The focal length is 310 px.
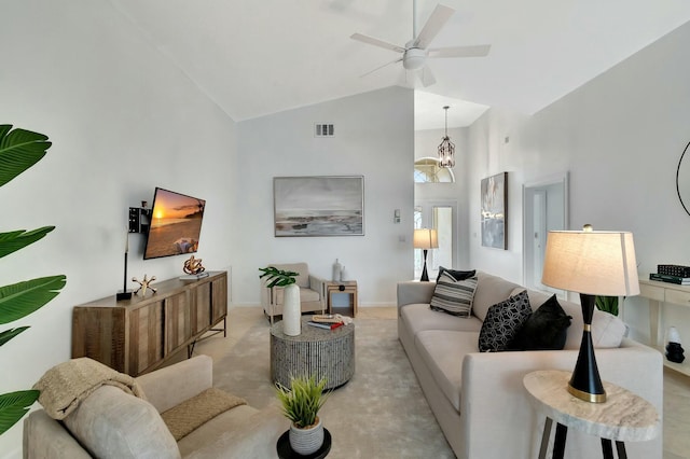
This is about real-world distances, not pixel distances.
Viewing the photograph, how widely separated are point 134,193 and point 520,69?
4.43 metres

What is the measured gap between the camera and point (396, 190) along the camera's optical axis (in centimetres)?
534

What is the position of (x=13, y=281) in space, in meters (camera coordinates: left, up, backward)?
(1.86, -0.29, -1.76)

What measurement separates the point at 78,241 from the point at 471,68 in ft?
14.6

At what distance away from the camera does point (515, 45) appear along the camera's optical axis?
11.1 ft

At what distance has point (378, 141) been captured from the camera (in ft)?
17.5

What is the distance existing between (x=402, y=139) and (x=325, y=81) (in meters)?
1.61

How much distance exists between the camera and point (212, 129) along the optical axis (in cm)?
440

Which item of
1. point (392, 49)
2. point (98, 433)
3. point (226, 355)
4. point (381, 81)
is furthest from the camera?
point (381, 81)

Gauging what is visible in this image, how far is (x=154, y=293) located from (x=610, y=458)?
2933mm

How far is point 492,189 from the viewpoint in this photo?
20.8 feet

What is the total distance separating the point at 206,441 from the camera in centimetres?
134

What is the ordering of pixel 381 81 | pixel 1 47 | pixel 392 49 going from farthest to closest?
pixel 381 81
pixel 392 49
pixel 1 47

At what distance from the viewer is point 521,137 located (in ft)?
17.7

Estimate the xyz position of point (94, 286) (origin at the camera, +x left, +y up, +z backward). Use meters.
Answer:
(1.86, -0.42, -2.33)

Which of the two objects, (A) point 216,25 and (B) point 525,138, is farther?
(B) point 525,138

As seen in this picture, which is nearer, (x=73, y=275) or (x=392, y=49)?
(x=73, y=275)

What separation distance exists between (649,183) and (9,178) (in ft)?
14.8

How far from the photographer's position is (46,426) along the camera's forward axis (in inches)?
39.2

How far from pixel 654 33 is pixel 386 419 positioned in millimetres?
4148

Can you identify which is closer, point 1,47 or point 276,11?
point 1,47

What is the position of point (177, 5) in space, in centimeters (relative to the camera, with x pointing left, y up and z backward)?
(144, 192, -270)

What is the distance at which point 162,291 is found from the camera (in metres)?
2.64
